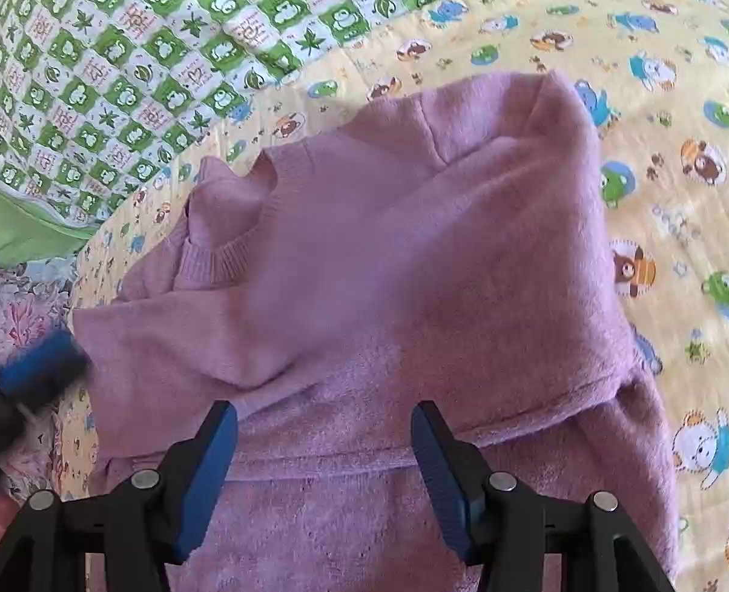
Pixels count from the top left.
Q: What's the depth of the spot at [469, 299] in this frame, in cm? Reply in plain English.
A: From the viewpoint of this photo, the spot at [469, 299] is 18.1 centimetres away.
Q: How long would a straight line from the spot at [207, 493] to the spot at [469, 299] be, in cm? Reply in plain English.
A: Between the spot at [207, 493] and the spot at [469, 299], the distance is 14.6 centimetres.
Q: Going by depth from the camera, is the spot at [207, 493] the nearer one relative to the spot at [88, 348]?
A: Yep
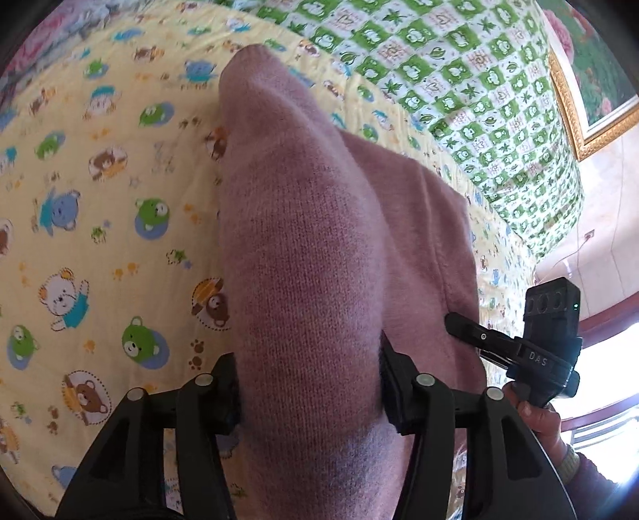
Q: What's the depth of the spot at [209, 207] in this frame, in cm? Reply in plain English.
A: From the viewpoint of this photo, the spot at [209, 207] is 14.5 centimetres away.
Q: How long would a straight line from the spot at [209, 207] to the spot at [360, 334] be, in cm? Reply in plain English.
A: Between the spot at [209, 207] and the spot at [360, 334], the distance is 12.0 centimetres.
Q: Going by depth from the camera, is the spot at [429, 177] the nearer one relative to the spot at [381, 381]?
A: Nope
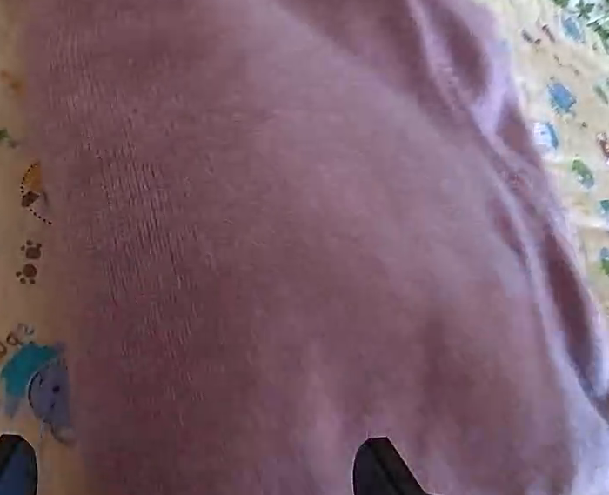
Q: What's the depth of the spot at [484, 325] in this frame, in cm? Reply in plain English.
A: From the viewpoint of this photo, the spot at [484, 325] is 16.5 centimetres away.
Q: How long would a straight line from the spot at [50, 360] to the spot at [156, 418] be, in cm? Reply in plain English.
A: Between the spot at [50, 360] and the spot at [156, 418], the distance is 6.5 centimetres.
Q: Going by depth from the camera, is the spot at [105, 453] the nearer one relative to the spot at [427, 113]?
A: Yep
